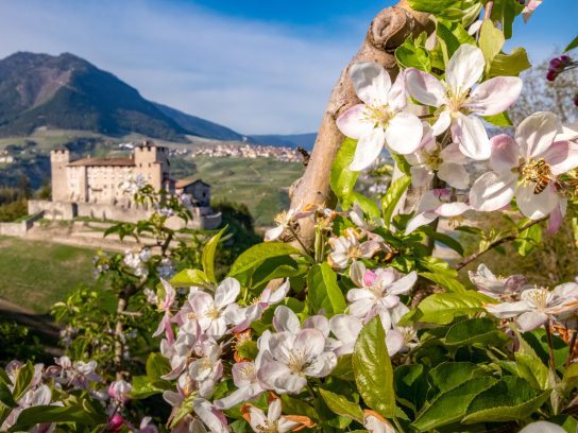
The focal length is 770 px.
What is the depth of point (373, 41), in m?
0.330
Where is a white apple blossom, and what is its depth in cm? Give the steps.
Position in the image: (464, 99)
Endpoints: (413, 68), (490, 153)
Size in the image = sqrt((490 - 413)^2 + (153 - 68)^2) = 115 px
Actual size ≈ 4.8 cm
Depth = focal length * actual size / size in the image = 770 * 4.8 / 115 = 32.1 cm
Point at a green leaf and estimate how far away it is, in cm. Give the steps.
Position in the image: (374, 368)
Endpoints: (368, 323), (384, 416)
Size in the image = sqrt((384 - 368)^2 + (416 - 323)^2) = 94 px
Actual size ≈ 4.0 cm
Depth = focal length * actual size / size in the image = 770 * 4.0 / 94 = 32.8 cm
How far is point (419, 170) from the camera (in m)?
0.325
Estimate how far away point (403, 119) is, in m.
0.324
